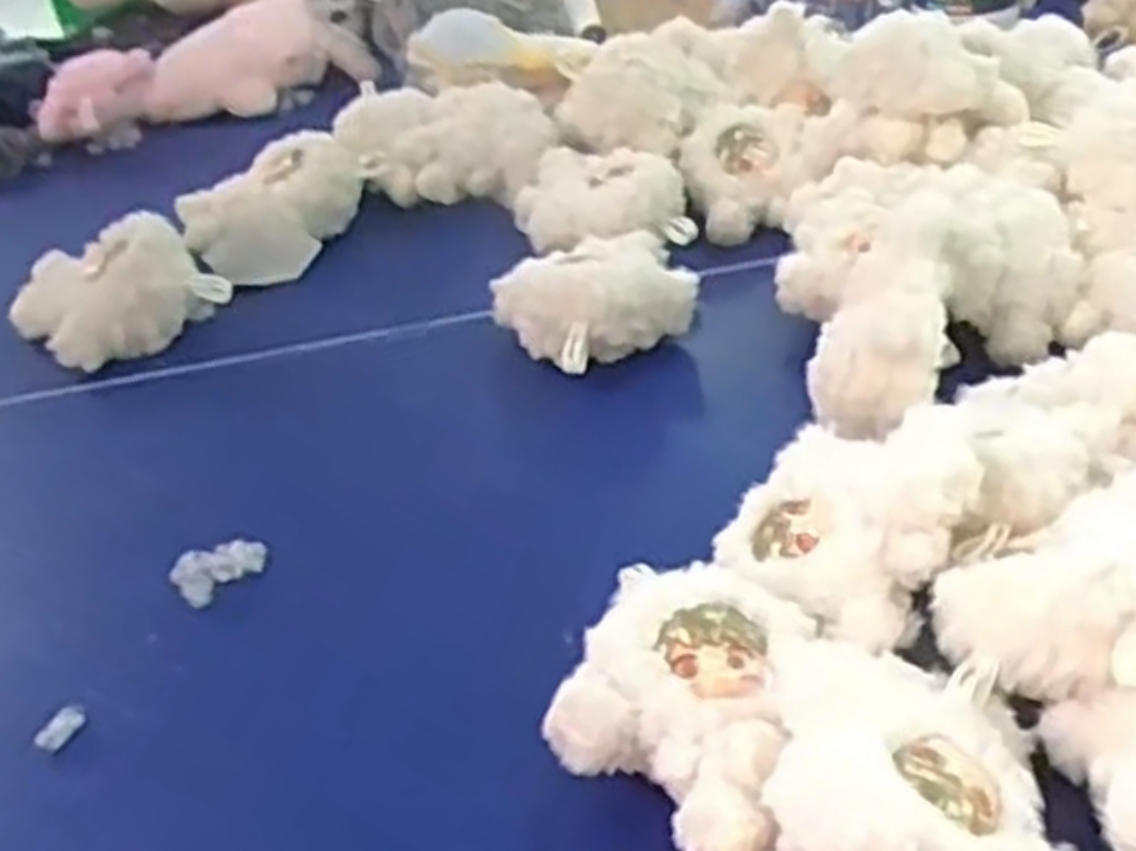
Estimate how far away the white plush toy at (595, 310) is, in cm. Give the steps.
Opposite edges: (517, 342), (697, 274)
True size ≈ 12.5 cm
Size in the image = sqrt((697 - 517)^2 + (342 - 274)^2) = 192 px
Focal length ≈ 1280 px
Distance = focal length * true size / size in the image = 1280 * 12.5 / 192 = 83.3 cm
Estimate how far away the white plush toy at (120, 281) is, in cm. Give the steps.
Opposite edges: (21, 336), (175, 226)
True size ≈ 13.5 cm
Size in the image = sqrt((175 - 21)^2 + (336 - 226)^2) = 189 px
Distance = focal length * true size / size in the image = 1280 * 13.5 / 189 = 91.4 cm
